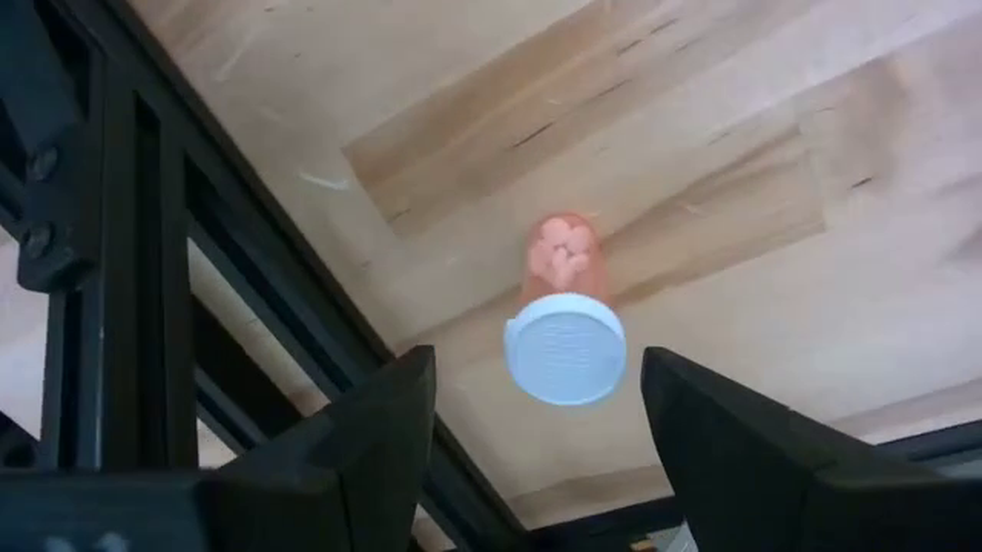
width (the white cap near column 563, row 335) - 28mm
